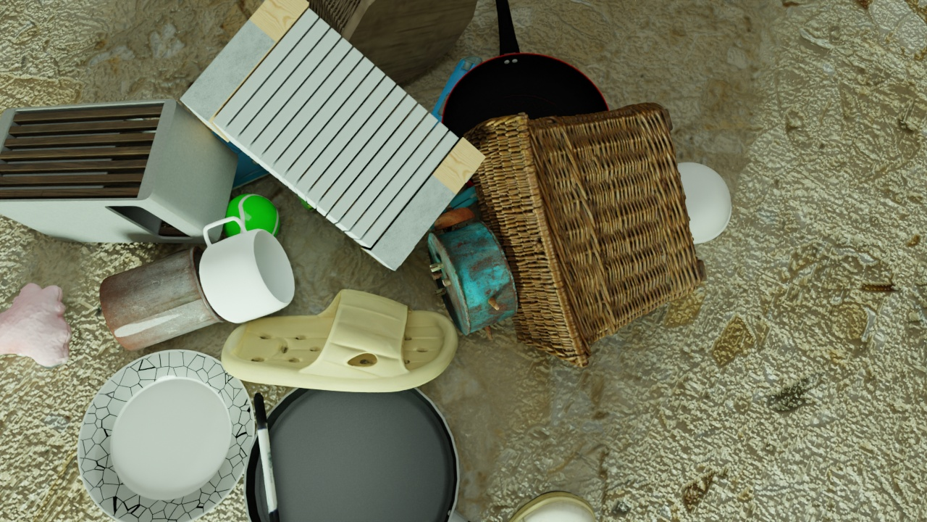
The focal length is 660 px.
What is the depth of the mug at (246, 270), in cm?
73.1
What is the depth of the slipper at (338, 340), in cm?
71.8
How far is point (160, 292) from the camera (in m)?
0.704
